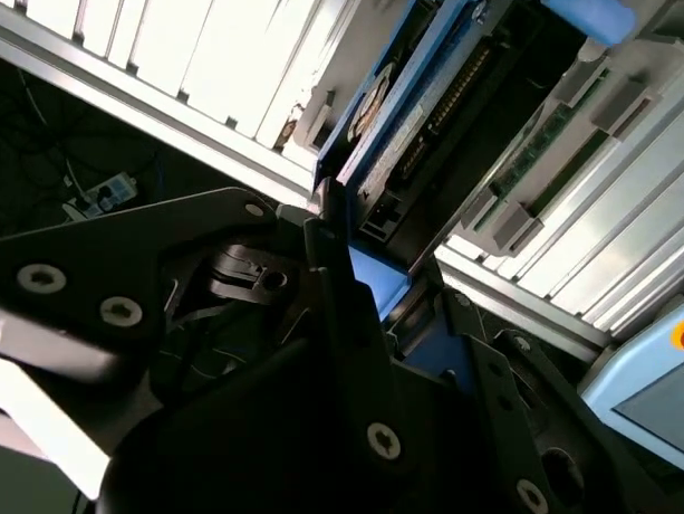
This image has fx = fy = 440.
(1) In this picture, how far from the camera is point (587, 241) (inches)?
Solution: 15.0 inches
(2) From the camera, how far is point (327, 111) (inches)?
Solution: 12.4 inches
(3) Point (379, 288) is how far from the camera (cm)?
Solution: 13.9 centimetres
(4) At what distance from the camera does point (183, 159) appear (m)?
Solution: 1.217 metres
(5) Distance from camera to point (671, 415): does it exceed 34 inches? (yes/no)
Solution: no
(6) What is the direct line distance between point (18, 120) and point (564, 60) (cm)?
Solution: 144.2 centimetres
